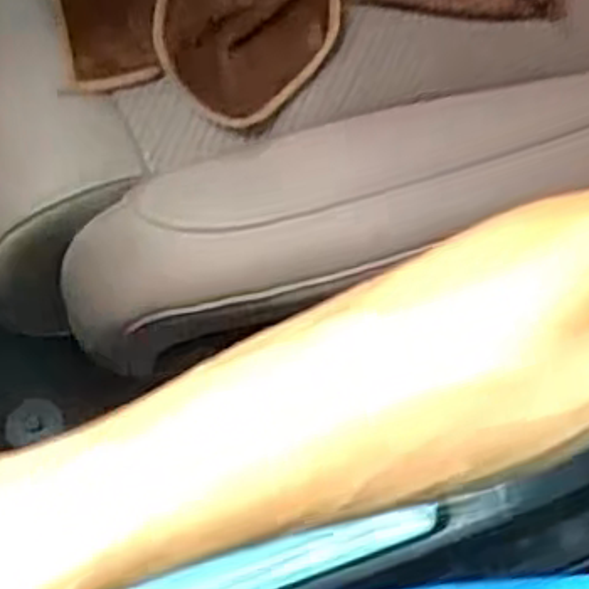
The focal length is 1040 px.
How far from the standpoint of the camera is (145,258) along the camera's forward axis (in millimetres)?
553

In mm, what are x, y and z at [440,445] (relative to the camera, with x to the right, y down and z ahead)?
(41, 42, 293)

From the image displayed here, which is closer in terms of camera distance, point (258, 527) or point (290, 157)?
point (258, 527)

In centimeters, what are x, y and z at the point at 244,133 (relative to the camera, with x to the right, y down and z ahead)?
(-2.7, -8.8, 57.3)

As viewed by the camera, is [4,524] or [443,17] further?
[443,17]

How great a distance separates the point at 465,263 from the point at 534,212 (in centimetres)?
3.4

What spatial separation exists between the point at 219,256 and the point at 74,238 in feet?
0.30

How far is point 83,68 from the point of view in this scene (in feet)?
1.88

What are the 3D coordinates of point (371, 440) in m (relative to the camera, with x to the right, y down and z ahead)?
(0.021, 0.040, 0.282)

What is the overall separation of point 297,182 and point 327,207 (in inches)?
0.88

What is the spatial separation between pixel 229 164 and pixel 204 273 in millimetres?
65

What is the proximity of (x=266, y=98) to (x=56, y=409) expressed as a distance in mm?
382

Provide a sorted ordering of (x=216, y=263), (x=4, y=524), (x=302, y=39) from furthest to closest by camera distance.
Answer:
1. (x=302, y=39)
2. (x=216, y=263)
3. (x=4, y=524)

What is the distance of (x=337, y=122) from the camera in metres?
0.60

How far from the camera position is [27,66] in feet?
1.87

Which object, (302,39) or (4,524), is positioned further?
(302,39)

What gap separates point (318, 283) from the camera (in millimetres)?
547

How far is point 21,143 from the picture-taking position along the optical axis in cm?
56.5

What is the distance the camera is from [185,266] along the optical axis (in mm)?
548

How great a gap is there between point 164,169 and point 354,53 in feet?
0.44

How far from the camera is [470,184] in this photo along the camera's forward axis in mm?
581

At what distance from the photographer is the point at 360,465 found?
283 millimetres

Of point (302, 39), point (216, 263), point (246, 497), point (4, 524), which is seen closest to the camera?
point (4, 524)
